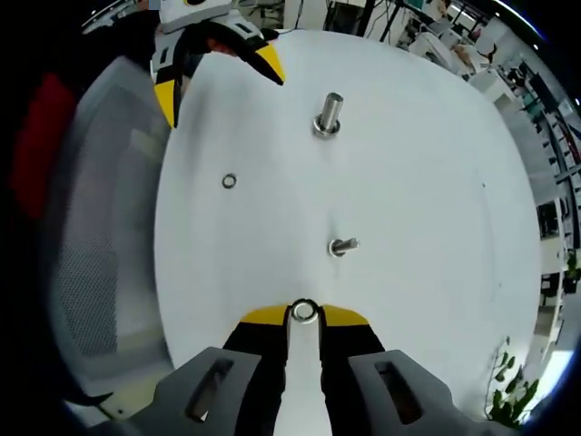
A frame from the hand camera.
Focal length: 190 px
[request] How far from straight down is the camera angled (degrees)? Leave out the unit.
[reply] 13
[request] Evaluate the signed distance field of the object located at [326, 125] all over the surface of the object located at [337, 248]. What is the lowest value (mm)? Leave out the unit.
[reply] 132
